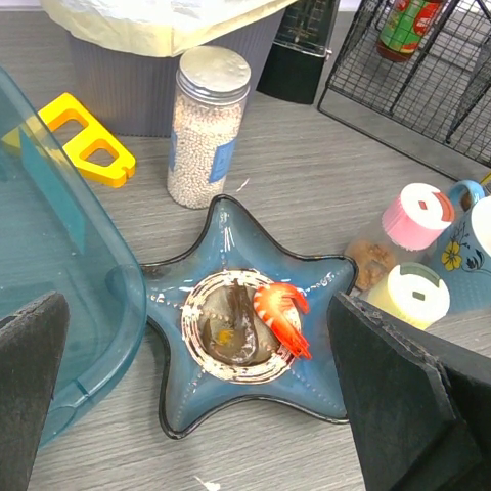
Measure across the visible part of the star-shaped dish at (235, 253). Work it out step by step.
Physical size ≈ 16.9 cm
Opposite edges: (242, 206), (261, 398)
Size in the image = √((261 − 242)² + (398 − 206)²) = 193 px
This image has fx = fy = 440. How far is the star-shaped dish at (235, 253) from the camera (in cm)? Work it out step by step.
Depth = focal length × physical size / size in the image = 440 × 16.9 / 193 = 38.5 cm
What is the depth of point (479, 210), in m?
0.37
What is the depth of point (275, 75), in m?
0.55
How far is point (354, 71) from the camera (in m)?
0.62
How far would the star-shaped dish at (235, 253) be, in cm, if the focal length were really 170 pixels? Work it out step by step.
Depth = focal length × physical size / size in the image = 170 × 16.9 / 193 = 14.9 cm
